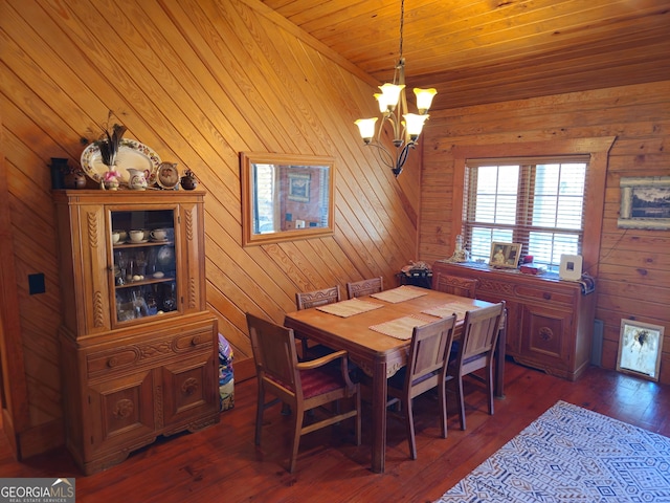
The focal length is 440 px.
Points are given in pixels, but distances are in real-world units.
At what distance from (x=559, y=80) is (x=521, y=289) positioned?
1.87m

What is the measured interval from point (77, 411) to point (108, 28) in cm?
237

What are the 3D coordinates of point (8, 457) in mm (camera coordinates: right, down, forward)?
(-2011, 1269, 2725)

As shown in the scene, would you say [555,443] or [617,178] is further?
[617,178]

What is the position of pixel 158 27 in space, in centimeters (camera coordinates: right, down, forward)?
(-122, -154, 305)

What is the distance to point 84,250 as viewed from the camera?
248 centimetres

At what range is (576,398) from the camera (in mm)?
3529

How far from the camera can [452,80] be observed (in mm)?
4184

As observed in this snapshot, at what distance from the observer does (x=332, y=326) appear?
115 inches

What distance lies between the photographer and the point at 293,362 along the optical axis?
2.47 metres

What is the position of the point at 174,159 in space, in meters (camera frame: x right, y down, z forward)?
(-1.18, -0.67, 3.23)

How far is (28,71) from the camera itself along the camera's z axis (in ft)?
8.34

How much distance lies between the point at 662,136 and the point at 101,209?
4.19 m

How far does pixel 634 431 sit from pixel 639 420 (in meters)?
0.19

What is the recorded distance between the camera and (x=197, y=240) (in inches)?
115

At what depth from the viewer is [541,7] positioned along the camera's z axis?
2.85 metres

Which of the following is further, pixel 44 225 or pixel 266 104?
pixel 266 104

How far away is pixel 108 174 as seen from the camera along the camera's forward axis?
2.61m

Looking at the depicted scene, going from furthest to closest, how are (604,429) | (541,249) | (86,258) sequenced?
(541,249) > (604,429) > (86,258)

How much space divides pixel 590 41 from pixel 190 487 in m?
3.89

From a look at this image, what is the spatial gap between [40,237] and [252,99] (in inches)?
73.7

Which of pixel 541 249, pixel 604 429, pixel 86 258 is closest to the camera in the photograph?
pixel 86 258

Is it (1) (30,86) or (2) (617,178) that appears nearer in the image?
(1) (30,86)
